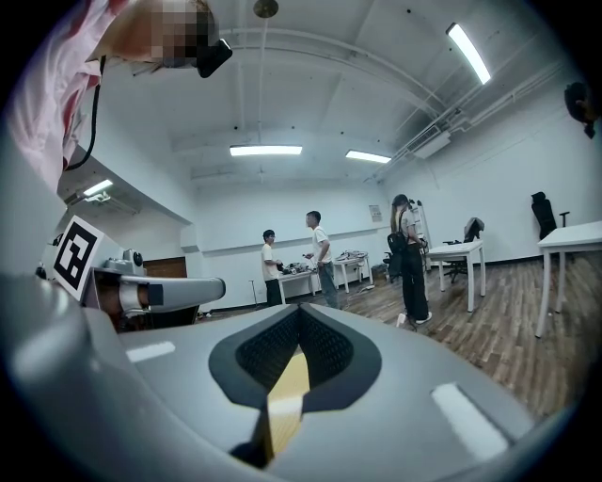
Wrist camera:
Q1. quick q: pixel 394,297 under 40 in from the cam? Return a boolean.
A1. false

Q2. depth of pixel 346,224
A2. about 373 cm

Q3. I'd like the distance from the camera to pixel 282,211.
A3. about 339 cm

